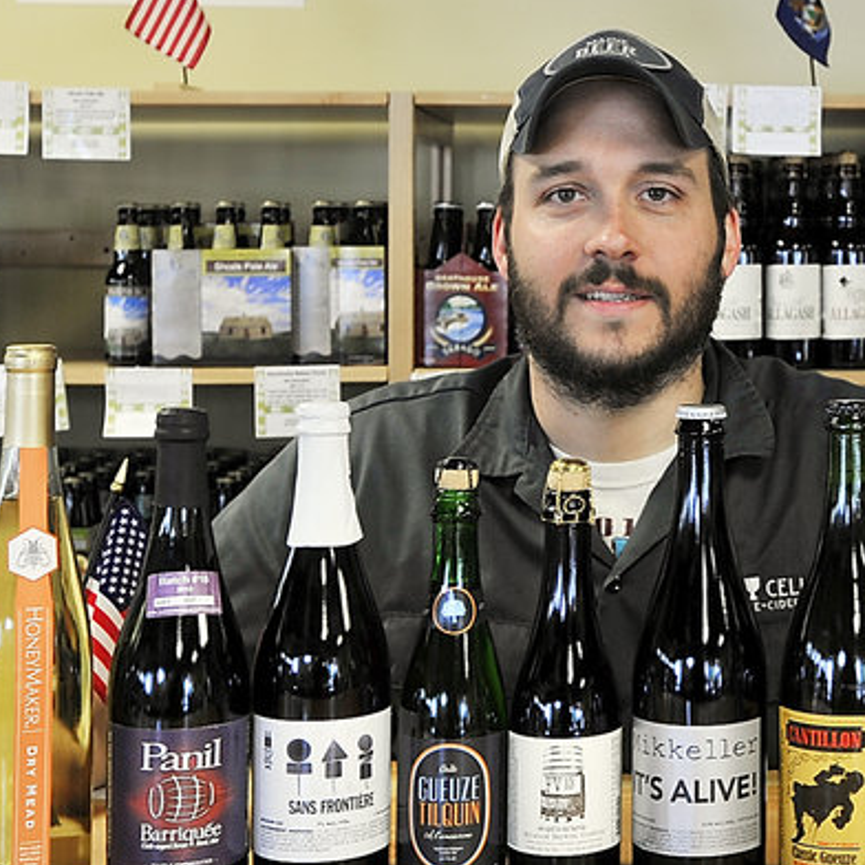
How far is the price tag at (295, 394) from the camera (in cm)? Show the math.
Edge pixels: (253, 399), (341, 399)
True span ≈ 13.7 cm
Span in the image = 341 − 253 = 88 px
Focal length ≈ 1780 px
Distance from the camera = focal length × true span ÷ span in the image = 1780 × 13.7 ÷ 88 = 277.1 cm
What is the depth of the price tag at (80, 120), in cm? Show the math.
Edge pixels: (40, 124), (131, 124)
True span ≈ 14.1 cm
Span in the image = 131 − 40 = 91 px
Distance from the camera = focal length × true span ÷ span in the image = 1780 × 14.1 ÷ 91 = 275.8 cm
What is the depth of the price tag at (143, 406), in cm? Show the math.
Edge pixels: (104, 403), (193, 403)
True span ≈ 14.0 cm
Span in the image = 193 − 104 = 89 px
Distance from the camera = focal length × true span ÷ span in the image = 1780 × 14.0 ÷ 89 = 280.0 cm
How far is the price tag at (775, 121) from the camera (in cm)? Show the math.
Edge pixels: (729, 121), (822, 121)
True span ≈ 14.5 cm
Span in the image = 822 − 729 = 93 px
Distance from the camera = focal length × true span ÷ span in the image = 1780 × 14.5 ÷ 93 = 277.5 cm
